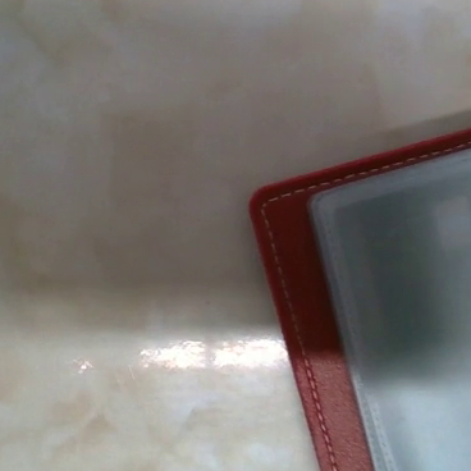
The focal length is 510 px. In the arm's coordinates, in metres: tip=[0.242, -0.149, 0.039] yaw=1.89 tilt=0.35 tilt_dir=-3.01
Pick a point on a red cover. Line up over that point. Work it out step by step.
Red cover: pixel (279, 207)
Going straight down, the gripper lands at: (227, 305)
Error right in the picture ~ 0.012 m
Error up in the picture ~ 0.024 m
Picture right, in the arm's axes = (cos(yaw), sin(yaw)) = (cos(1.89), sin(1.89)) = (-0.314, 0.949)
Picture up, in the arm's axes = (-sin(yaw), cos(yaw)) = (-0.949, -0.314)
Move = error right * picture right + error up * picture up = 0.012 * (-0.314, 0.949) + 0.024 * (-0.949, -0.314) = (-0.027, 0.004) m
Goal = tip + move = (0.242, -0.149) + (-0.027, 0.004) = (0.215, -0.145) m
Distance to move = sqrt((-0.027)**2 + 0.004**2) = 0.027 m
Lined up already (within 0.02 m)? 0.027 >= 0.02, so no
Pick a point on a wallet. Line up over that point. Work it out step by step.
Wallet: pixel (412, 257)
Going straight down, the gripper lands at: (227, 305)
Error right in the picture ~ 0.045 m
Error up in the picture ~ 0.012 m
Picture right, in the arm's axes = (cos(yaw), sin(yaw)) = (cos(1.89), sin(1.89)) = (-0.314, 0.949)
Picture up, in the arm's axes = (-sin(yaw), cos(yaw)) = (-0.949, -0.314)
Move = error right * picture right + error up * picture up = 0.045 * (-0.314, 0.949) + 0.012 * (-0.949, -0.314) = (-0.026, 0.039) m
Goal = tip + move = (0.242, -0.149) + (-0.026, 0.039) = (0.216, -0.110) m
Distance to move = sqrt((-0.026)**2 + 0.039**2) = 0.047 m
Lined up already (within 0.02 m)? 0.047 >= 0.02, so no
